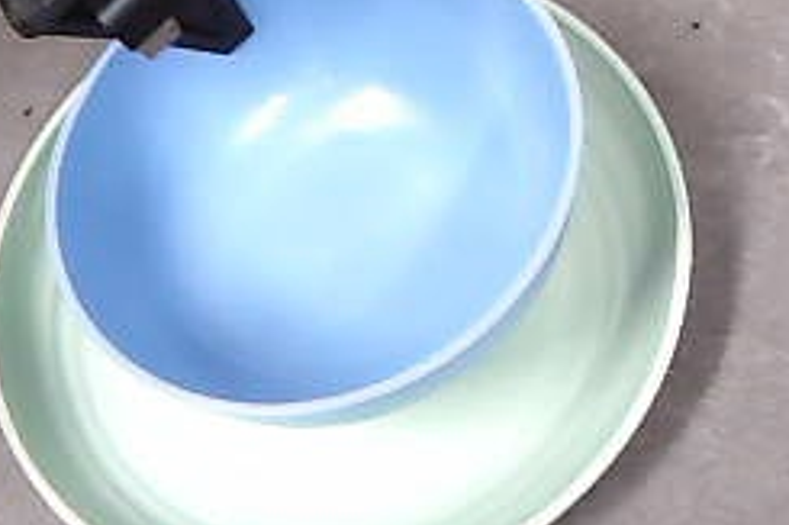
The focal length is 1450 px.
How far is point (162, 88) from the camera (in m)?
0.410
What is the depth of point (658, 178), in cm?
38.5
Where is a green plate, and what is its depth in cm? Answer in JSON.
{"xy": [233, 510], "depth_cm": 40.3}
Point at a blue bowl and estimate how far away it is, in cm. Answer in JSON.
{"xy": [297, 220], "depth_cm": 42.0}
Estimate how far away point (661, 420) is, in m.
0.380
